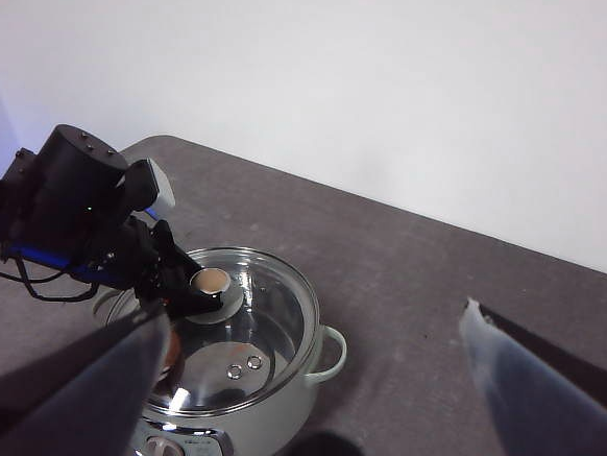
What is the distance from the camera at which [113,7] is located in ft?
3.234

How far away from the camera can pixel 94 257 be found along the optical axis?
409 mm

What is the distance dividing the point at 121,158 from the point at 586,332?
0.680 metres

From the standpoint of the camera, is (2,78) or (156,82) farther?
(2,78)

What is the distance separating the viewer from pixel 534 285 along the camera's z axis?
30.31 inches

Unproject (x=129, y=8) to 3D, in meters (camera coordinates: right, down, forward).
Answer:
(-0.353, -0.447, 0.967)

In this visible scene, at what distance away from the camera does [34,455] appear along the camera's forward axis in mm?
78

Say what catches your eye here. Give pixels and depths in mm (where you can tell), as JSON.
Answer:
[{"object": "pot", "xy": [277, 409], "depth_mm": 481}, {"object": "egg", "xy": [174, 354]}]

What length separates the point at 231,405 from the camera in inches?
17.84

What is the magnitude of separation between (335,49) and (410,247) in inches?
14.62

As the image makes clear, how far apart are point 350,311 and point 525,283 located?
0.982ft

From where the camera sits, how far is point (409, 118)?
0.811m

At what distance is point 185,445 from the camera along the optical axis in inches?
18.09

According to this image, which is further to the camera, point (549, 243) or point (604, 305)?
point (549, 243)

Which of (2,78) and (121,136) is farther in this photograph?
(2,78)

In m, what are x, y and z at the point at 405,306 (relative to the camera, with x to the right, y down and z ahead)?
(0.159, 0.122, 0.733)

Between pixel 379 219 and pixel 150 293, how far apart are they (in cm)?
52.2

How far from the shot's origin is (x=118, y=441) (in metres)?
0.104
